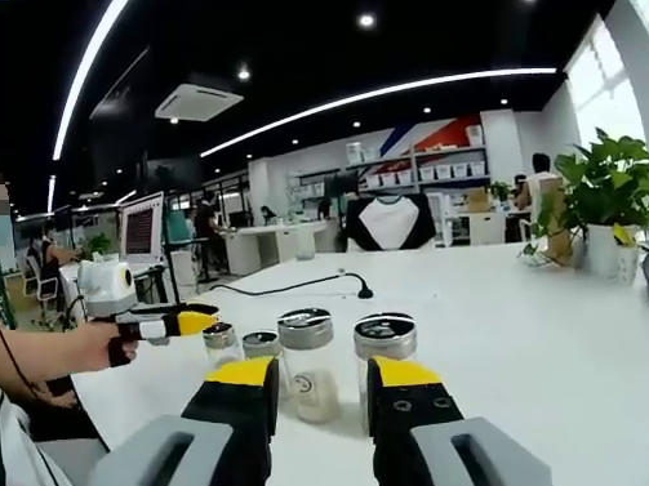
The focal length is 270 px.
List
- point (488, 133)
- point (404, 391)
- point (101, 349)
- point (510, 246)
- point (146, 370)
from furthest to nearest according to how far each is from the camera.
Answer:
point (488, 133), point (510, 246), point (146, 370), point (101, 349), point (404, 391)

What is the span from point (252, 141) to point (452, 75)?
3.991 metres

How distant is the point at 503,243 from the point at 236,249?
366.0cm

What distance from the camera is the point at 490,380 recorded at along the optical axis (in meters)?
0.253

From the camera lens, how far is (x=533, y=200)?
194.3 centimetres

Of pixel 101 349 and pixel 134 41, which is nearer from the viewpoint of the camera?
pixel 101 349

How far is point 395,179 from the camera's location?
16.323 ft

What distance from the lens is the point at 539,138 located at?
11.843 ft

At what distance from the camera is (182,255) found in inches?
83.34

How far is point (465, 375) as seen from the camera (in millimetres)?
280

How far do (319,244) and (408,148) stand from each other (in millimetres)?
2615

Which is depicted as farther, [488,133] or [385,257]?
[488,133]

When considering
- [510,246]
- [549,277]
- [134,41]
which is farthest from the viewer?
[134,41]

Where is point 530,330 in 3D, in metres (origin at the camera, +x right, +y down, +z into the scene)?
(0.329, 0.142, 0.326)

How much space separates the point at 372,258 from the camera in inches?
43.15

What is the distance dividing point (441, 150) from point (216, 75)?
3.938m

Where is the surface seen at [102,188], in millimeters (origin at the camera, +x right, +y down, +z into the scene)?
(-4656, -1110, 4238)

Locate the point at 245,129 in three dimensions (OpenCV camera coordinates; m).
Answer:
(-1.414, -2.038, 4.461)

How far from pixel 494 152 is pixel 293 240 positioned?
3.823 metres

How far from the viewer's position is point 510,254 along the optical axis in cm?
78.4

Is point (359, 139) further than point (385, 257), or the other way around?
point (359, 139)

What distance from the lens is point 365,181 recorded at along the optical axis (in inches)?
205.57

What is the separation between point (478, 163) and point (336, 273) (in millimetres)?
4491
